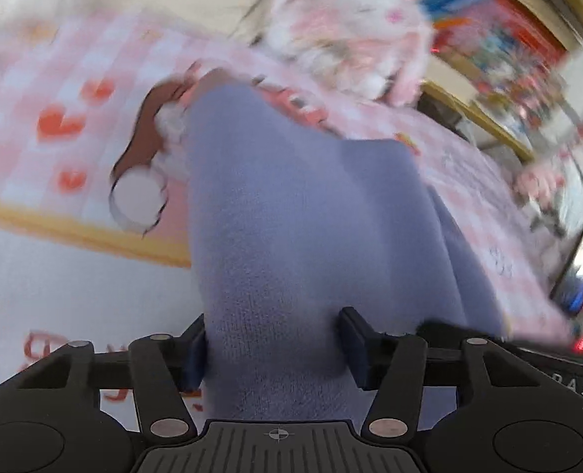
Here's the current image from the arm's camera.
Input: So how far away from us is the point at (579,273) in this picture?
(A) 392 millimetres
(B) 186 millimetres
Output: A
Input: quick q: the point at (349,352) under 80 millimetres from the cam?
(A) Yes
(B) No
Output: B
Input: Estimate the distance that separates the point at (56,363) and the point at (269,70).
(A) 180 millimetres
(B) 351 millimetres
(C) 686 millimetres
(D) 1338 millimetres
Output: B
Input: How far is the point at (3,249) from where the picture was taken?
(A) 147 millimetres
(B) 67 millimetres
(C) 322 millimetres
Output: A
